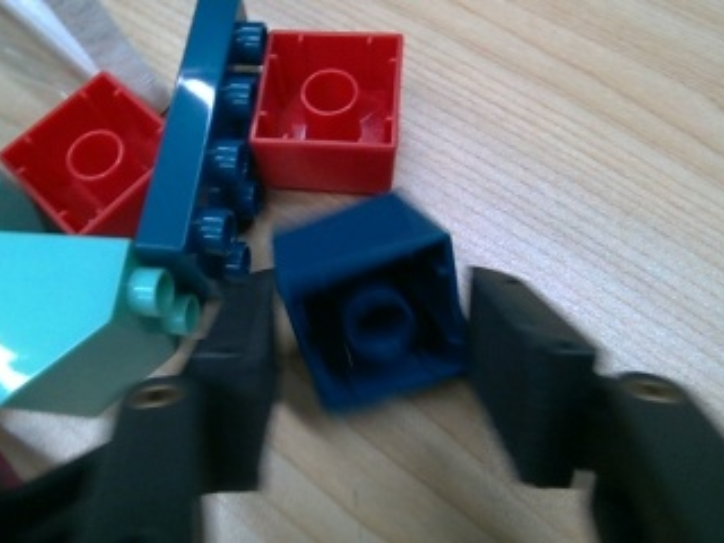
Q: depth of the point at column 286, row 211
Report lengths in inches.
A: 4.8
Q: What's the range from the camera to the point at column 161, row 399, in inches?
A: 2.4
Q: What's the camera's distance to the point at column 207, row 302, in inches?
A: 3.8
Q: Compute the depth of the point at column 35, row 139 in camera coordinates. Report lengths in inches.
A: 4.1
